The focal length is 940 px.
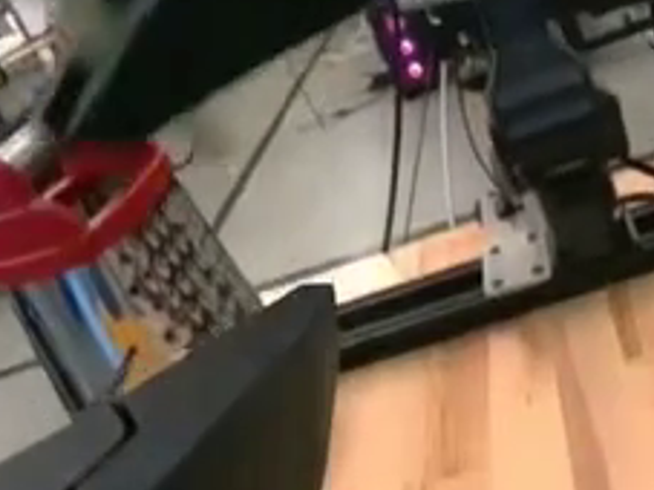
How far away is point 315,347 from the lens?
0.314ft

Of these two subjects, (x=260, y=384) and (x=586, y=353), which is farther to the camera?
(x=586, y=353)

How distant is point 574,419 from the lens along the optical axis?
1.757 feet

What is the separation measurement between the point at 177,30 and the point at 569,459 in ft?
1.227

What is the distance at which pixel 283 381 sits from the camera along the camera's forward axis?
3.45 inches

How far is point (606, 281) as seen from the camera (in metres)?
0.643

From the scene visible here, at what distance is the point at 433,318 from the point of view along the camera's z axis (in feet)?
2.214

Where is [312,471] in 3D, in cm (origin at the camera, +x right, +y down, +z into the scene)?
(-0.1, 2.3, 9.9)

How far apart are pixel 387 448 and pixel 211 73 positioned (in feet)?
1.341

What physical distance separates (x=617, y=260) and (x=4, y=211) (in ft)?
1.279

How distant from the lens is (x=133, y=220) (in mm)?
547

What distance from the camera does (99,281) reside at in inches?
20.93

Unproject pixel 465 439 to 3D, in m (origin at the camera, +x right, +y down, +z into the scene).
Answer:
(0.084, 0.116, 0.565)

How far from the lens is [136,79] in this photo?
20.9 centimetres

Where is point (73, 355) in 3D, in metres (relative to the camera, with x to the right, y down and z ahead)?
(-0.139, 0.061, 0.559)

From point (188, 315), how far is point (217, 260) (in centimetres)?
5.4

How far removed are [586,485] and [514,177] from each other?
0.741 feet

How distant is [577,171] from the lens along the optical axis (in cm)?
62.6

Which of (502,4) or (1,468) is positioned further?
(502,4)

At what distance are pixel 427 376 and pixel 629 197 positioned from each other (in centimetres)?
19.8
